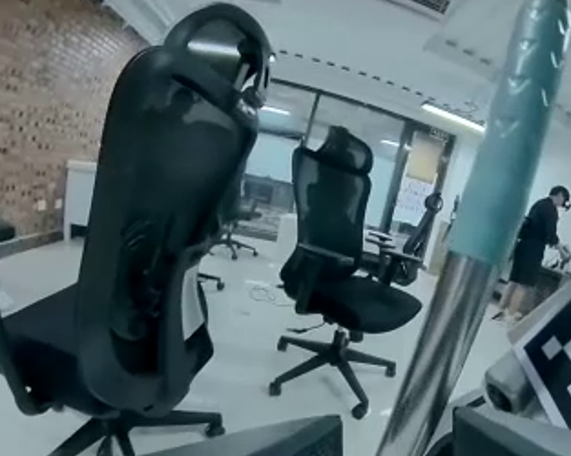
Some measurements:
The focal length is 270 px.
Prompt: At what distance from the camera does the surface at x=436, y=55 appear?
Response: Estimated at 2.577 m.

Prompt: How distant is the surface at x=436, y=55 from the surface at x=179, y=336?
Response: 3.426 m

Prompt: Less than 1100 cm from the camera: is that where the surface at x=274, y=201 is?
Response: yes

